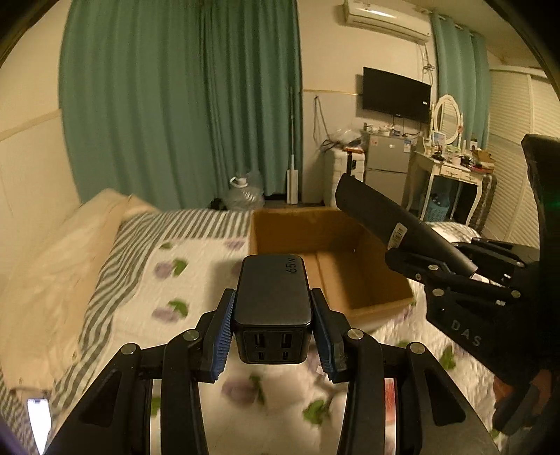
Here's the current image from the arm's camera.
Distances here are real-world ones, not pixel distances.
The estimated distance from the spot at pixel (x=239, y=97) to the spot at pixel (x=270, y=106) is 32.8 centimetres.
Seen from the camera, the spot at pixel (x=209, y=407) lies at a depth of 20.7 centimetres.
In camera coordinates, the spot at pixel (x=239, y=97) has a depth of 178.9 centimetres.
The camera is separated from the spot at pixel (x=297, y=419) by 20.9 centimetres.
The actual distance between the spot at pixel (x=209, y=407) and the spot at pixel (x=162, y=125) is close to 154.6 centimetres.
